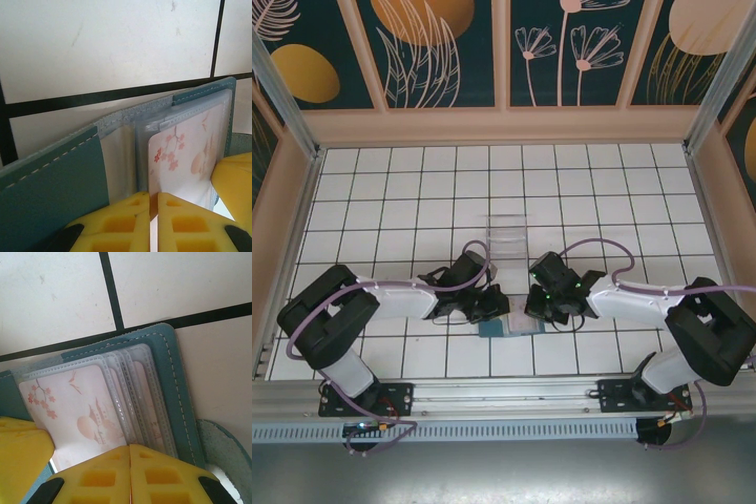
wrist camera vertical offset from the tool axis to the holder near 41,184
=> 0.032 m up
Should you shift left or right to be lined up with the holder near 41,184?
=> Left
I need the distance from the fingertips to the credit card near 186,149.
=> 0.029 m
